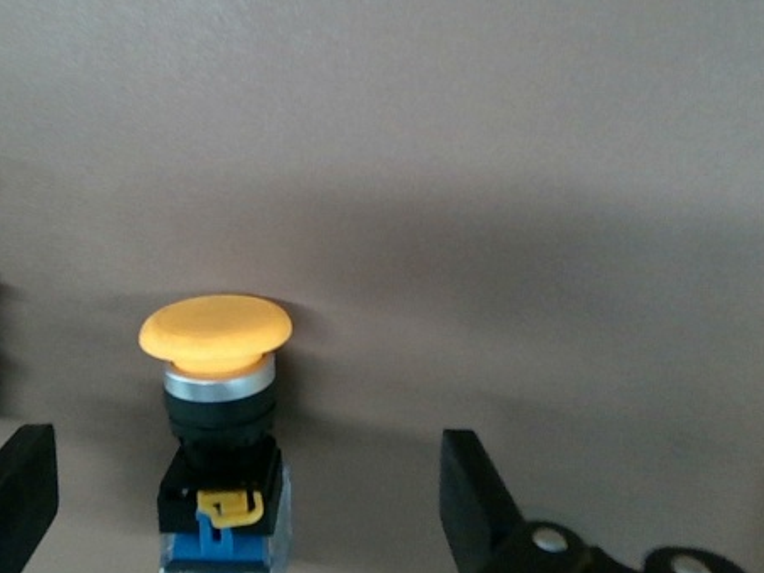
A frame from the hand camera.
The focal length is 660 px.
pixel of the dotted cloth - not in this picture
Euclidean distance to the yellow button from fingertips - 1 cm
